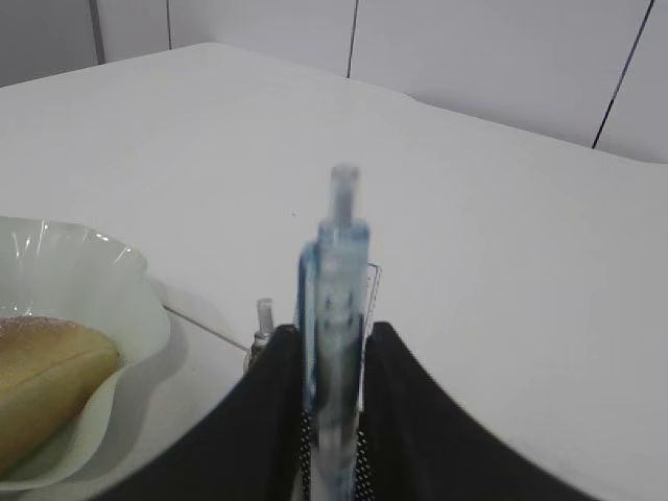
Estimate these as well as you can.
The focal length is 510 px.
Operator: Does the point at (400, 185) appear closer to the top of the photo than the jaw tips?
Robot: Yes.
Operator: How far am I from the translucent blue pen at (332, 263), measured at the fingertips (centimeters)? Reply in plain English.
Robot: Straight-line range from the fingertips to the translucent blue pen at (332, 263): 2.7 cm.
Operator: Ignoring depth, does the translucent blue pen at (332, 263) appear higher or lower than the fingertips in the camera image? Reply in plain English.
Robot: The translucent blue pen at (332, 263) is higher in the camera image.
